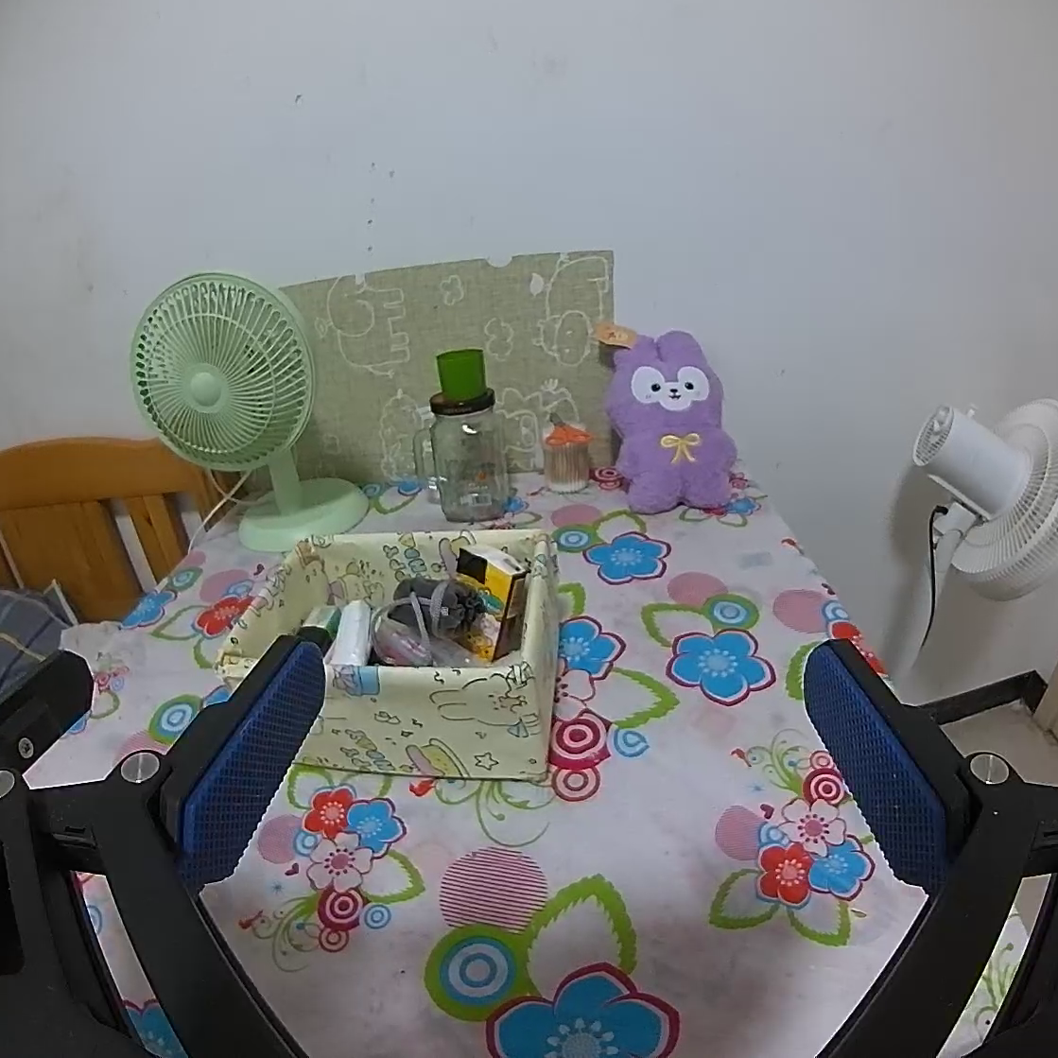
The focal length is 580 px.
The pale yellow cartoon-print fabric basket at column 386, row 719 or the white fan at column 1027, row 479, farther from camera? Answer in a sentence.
Out of the pale yellow cartoon-print fabric basket at column 386, row 719 and the white fan at column 1027, row 479, the one further from the camera is the white fan.
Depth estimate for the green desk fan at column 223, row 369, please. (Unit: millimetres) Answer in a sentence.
The distance from the camera to the green desk fan at column 223, row 369 is 487 mm.
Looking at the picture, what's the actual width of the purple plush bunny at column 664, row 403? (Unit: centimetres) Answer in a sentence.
The true width of the purple plush bunny at column 664, row 403 is 11.9 cm.
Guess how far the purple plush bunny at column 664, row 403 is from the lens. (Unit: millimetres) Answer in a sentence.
The depth of the purple plush bunny at column 664, row 403 is 640 mm.
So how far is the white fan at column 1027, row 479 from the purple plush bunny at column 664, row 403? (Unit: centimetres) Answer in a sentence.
The direct distance between the white fan at column 1027, row 479 and the purple plush bunny at column 664, row 403 works out to 49.9 cm.
